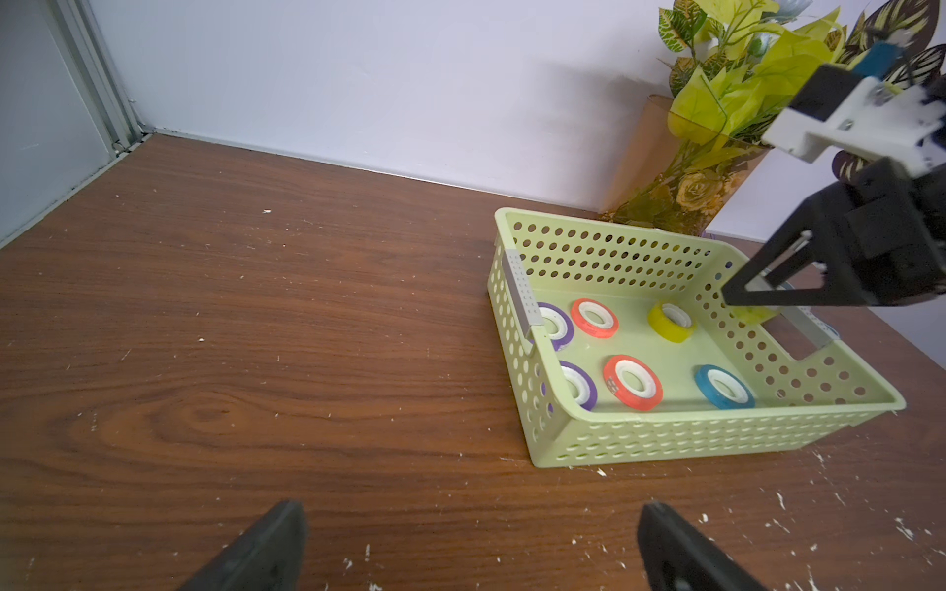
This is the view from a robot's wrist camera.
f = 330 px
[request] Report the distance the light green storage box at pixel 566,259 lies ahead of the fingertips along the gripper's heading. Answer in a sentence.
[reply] In the pointing direction, the distance still to close between the jaws and the light green storage box is 29.5 centimeters.
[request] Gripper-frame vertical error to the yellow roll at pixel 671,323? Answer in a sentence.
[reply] For the arm to point straight at the yellow roll at pixel 671,323, its up/down shift in the gripper's frame is 8.8 centimeters down.
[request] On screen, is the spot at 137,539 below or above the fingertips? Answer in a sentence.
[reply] In the photo, the spot at 137,539 is below the fingertips.
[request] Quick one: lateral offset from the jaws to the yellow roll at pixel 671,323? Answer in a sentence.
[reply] For the fingers to line up with the yellow roll at pixel 671,323, the hand should shift 22.2 centimeters right.
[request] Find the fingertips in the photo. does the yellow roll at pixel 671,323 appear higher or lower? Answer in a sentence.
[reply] In the photo, the yellow roll at pixel 671,323 appears higher than the fingertips.
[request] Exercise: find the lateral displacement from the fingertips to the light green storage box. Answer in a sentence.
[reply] Taken left-right from the claw, the light green storage box is located 10.5 centimeters right.
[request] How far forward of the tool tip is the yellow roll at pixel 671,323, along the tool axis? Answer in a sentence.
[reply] For the fingertips to be even with the yellow roll at pixel 671,323, the arm must advance 26.5 centimeters.
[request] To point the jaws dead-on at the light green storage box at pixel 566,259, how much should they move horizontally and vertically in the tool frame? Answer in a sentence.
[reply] The alignment correction needed for the light green storage box at pixel 566,259 in the gripper's frame is 10.5 centimeters right and 2.9 centimeters down.
